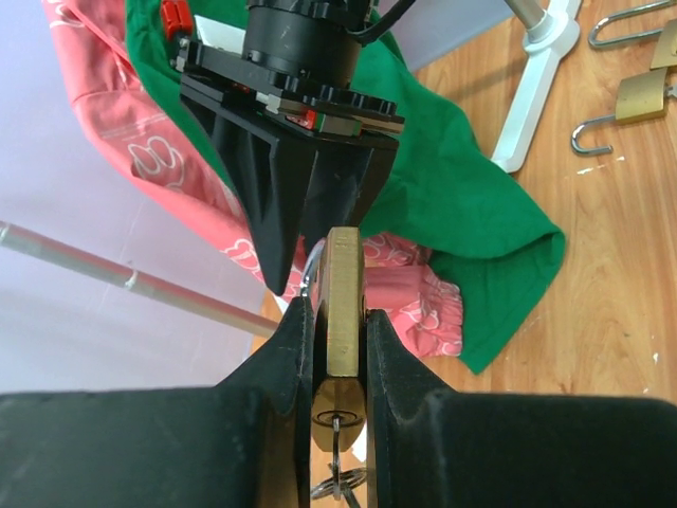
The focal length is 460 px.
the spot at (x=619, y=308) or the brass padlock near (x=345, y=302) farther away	the spot at (x=619, y=308)
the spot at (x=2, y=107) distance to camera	57.0 centimeters
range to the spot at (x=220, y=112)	21.5 centimeters
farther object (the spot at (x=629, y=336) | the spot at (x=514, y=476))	the spot at (x=629, y=336)
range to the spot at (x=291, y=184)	20.2 centimeters
